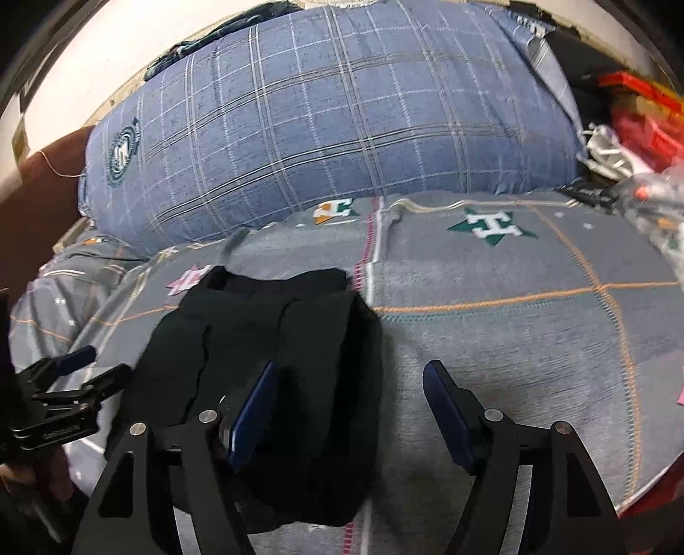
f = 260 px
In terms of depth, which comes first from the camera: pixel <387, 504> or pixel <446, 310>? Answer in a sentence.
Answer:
Pixel <387, 504> is nearer.
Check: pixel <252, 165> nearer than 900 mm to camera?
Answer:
yes
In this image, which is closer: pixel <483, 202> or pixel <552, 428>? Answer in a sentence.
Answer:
I'd say pixel <552, 428>.
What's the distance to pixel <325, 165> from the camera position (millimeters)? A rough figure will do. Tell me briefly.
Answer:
407 mm or so.
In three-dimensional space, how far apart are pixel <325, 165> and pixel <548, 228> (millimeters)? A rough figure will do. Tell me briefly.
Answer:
Straight line: 353 mm.
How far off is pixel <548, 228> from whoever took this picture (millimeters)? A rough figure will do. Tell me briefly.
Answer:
252 mm.
